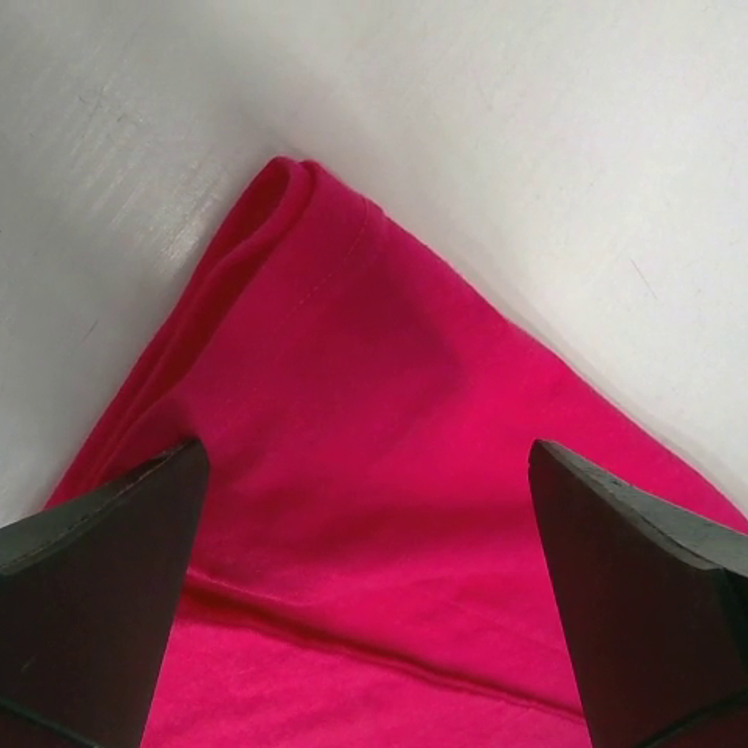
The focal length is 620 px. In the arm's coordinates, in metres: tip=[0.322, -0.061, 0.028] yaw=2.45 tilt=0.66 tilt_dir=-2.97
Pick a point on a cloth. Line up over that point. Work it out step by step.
Cloth: at (368, 606)
Spot straight below the gripper: (337, 436)
Offset right in the image ≈ 0.010 m
Offset up in the image ≈ -0.062 m
Image right, in the arm's axes = (cos(yaw), sin(yaw)) = (cos(2.45), sin(2.45)) = (-0.770, 0.638)
Image up, in the arm's axes = (-sin(yaw), cos(yaw)) = (-0.638, -0.770)
Move = offset right * image right + offset up * image up = 0.010 * (-0.770, 0.638) + (-0.062) * (-0.638, -0.770) = (0.032, 0.054) m
New position = tip + move = (0.322, -0.061) + (0.032, 0.054) = (0.354, -0.007) m
Distance to move = sqrt(0.032^2 + 0.054^2) = 0.063 m
Lined up before moving (within 0.02 m)? 0.063 >= 0.02, so no
